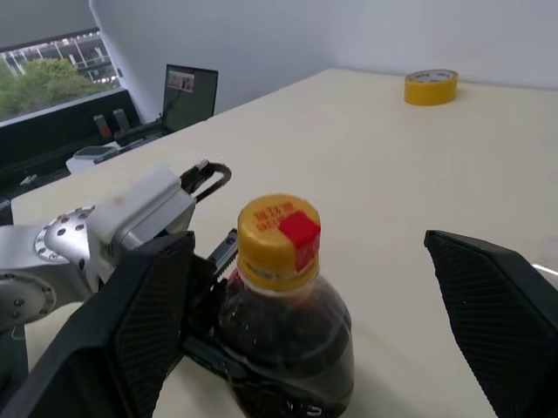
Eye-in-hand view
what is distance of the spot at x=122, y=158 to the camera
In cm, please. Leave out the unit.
67.8
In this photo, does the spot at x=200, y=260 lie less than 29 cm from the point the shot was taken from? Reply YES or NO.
YES.
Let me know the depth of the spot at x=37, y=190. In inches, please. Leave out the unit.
24.7
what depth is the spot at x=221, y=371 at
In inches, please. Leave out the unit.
6.6
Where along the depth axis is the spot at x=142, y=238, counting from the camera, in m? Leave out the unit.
0.147
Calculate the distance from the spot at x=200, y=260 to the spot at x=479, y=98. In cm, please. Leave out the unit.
57.8
